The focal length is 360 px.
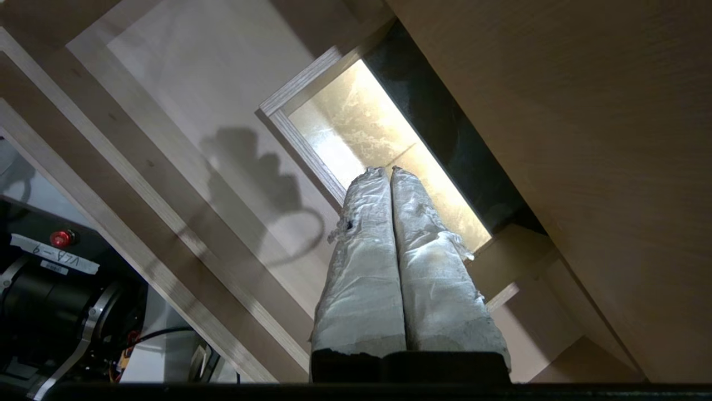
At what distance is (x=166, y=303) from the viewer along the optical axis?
0.565 meters

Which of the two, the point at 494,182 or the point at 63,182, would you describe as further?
the point at 494,182

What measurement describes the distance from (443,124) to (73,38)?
0.583 metres

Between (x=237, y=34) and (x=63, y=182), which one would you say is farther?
(x=237, y=34)

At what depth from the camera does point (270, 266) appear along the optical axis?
59.6 cm

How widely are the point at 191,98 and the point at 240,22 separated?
0.460 feet

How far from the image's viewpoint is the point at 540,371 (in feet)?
2.156

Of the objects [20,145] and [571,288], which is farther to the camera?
[571,288]

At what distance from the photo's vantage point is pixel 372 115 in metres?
0.610

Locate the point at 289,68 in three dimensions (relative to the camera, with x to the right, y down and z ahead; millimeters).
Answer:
(-107, -209, 565)

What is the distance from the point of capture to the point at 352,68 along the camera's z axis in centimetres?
59.7

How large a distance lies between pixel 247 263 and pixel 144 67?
1.099ft

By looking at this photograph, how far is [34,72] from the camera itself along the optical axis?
41.8cm

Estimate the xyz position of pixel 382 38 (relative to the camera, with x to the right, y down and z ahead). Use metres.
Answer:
(0.042, -0.260, 0.572)

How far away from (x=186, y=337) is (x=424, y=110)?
0.564m

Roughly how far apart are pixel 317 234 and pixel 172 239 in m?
0.233

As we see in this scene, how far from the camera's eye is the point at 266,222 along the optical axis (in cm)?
59.0

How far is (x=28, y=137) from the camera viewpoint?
34.1 cm

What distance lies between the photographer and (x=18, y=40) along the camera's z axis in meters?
0.429

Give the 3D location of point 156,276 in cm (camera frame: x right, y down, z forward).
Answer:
(-21.2, 8.0, 37.6)

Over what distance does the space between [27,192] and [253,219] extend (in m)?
0.325
